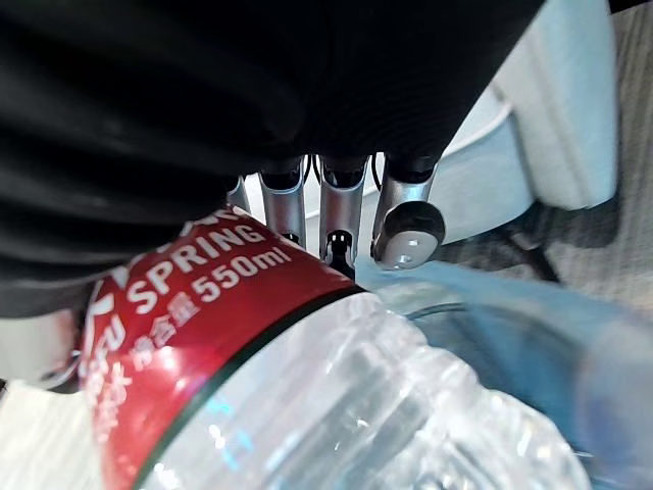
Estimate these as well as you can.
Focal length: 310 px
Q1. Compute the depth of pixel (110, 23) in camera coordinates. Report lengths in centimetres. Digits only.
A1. 3.6

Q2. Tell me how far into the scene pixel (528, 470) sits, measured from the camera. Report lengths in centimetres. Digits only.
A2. 7.1

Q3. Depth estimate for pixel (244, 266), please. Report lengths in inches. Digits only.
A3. 2.9

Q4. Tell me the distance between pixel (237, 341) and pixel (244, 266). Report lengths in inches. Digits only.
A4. 0.7

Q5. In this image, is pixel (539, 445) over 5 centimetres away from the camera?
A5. yes

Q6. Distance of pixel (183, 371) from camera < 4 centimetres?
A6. no

